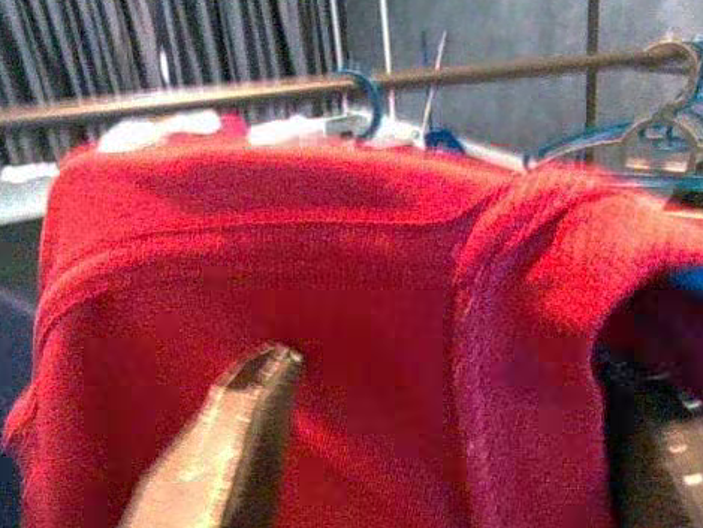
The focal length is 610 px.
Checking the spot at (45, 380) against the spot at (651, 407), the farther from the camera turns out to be the spot at (45, 380).
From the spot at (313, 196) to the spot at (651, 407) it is 6.1 centimeters.
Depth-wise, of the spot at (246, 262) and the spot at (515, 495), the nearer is the spot at (515, 495).
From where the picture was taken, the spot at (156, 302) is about 11.1 centimeters away.
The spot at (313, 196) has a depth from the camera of 10.3 centimeters.
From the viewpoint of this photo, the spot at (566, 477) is 8.2 centimeters away.
